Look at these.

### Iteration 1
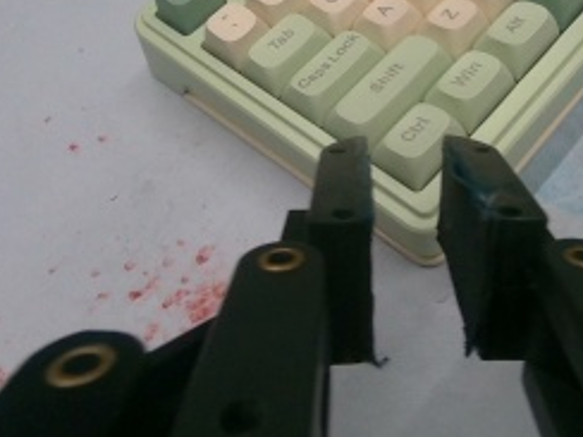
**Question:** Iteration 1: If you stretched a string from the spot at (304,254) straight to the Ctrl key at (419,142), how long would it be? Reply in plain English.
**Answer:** I'd say 7.0 centimeters.


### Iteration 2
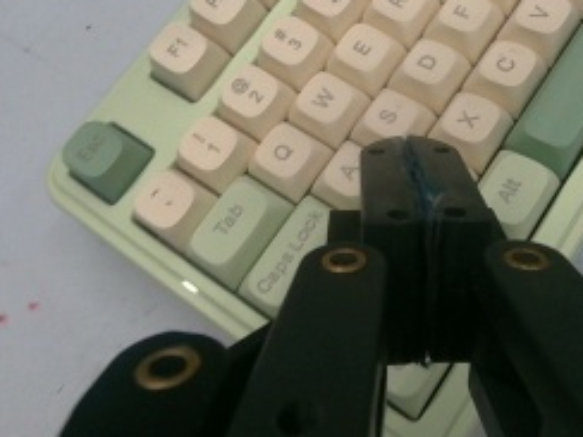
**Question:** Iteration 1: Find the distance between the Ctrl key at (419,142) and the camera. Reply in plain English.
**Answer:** It's 13.6 centimeters away.

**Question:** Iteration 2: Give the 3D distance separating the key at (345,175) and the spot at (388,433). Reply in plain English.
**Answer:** The distance is about 6.4 centimeters.


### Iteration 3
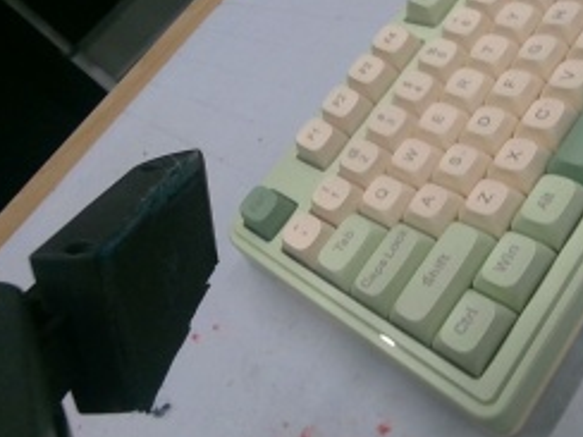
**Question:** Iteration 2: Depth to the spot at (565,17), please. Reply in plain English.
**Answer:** Roughly 12.9 centimeters.

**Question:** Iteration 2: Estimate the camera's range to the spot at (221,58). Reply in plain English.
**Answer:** Roughly 16.0 centimeters.

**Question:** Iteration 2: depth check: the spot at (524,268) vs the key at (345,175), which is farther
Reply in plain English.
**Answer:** Looks like the key at (345,175).

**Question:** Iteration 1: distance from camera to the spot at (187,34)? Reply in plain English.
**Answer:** Approximately 18.7 centimeters.

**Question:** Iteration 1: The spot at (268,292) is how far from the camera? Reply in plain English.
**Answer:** It's roughly 7.1 centimeters from the lens.

